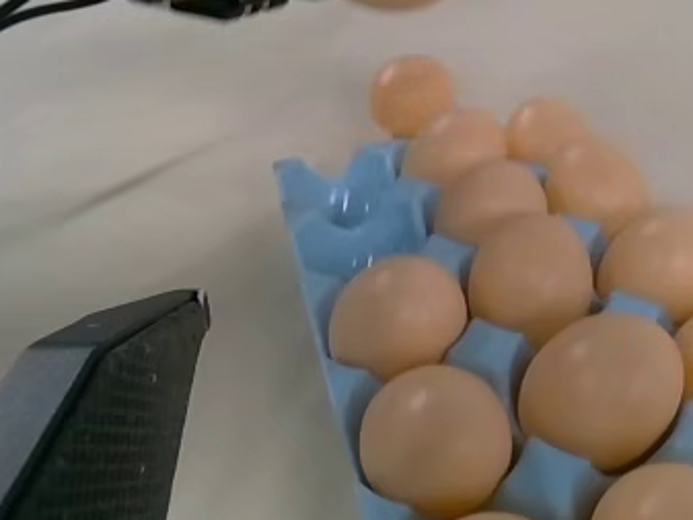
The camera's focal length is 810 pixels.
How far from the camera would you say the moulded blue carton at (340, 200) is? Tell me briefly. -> 34.2 cm.
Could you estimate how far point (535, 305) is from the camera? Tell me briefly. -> It's 24.4 cm away.
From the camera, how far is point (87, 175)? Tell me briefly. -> Looks like 41.0 cm.
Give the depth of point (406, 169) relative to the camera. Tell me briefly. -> I'd say 33.2 cm.
